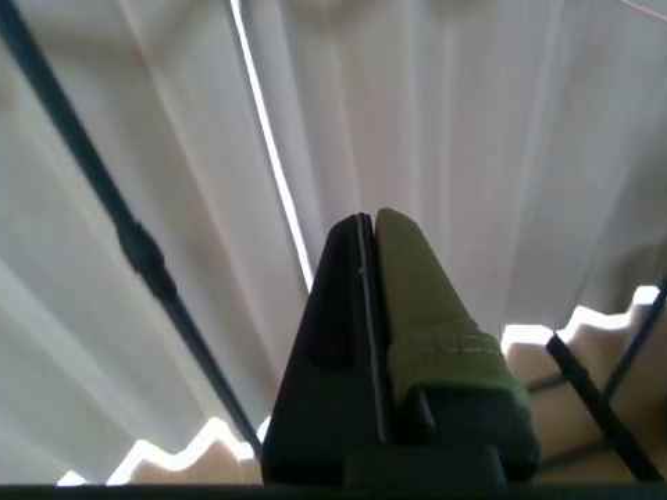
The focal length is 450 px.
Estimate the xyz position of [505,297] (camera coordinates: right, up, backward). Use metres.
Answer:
(0.368, -0.102, -0.963)

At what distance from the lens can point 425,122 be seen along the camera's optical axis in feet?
2.063

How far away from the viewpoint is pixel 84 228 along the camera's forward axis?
24.64 inches

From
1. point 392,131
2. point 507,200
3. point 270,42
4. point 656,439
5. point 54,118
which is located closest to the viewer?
point 54,118

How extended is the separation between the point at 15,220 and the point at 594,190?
3.077 feet

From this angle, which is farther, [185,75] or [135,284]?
[135,284]

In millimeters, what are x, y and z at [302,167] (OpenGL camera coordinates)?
(-41, 111, -604)

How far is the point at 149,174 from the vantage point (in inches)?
23.31

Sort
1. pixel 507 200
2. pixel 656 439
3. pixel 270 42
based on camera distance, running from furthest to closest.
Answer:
pixel 656 439
pixel 507 200
pixel 270 42

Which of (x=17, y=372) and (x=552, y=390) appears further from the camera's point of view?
(x=552, y=390)

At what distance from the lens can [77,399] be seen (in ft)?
3.038

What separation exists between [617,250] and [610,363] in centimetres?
30.9

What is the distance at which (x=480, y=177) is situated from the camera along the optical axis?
0.747m

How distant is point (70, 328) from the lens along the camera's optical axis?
70.7cm

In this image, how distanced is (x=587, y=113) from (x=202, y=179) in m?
0.618

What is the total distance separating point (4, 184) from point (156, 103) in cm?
20.4

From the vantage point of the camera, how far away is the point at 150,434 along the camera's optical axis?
1.030 metres

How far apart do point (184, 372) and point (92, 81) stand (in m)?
0.634

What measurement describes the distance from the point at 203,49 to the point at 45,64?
211mm

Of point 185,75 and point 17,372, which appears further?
point 17,372

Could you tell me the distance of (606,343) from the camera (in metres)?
1.155

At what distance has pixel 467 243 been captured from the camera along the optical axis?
34.02 inches

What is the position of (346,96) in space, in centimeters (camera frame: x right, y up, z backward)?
(1.8, 20.7, -60.5)
